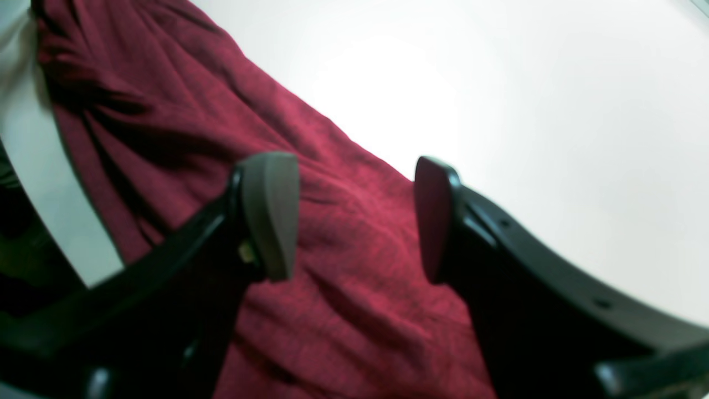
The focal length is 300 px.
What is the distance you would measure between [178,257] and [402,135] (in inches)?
7.67

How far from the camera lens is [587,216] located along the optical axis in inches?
8.48

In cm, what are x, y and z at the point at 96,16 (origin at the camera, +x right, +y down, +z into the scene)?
(-21.1, -14.9, 24.3)

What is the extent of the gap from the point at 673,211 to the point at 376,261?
0.229m

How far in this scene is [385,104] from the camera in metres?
0.245

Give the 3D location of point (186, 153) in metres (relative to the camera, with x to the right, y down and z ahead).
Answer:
(-0.115, -0.032, 0.205)

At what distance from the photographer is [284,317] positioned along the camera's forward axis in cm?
17.0

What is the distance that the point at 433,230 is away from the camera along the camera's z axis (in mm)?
92

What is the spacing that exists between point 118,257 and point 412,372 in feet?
0.610

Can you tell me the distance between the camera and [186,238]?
71 millimetres

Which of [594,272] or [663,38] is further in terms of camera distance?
[663,38]

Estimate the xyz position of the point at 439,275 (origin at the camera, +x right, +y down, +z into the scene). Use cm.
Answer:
(2.5, 2.2, 9.0)

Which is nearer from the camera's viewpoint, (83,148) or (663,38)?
(83,148)

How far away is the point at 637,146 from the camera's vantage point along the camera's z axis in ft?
0.807

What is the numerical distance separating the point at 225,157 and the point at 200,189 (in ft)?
0.087

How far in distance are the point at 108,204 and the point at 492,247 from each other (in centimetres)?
22.7

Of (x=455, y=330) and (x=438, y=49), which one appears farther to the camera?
(x=438, y=49)

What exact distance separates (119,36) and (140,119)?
3.48 inches

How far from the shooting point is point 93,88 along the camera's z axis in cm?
21.2

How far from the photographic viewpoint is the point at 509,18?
0.300 metres

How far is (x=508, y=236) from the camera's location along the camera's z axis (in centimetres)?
6.9
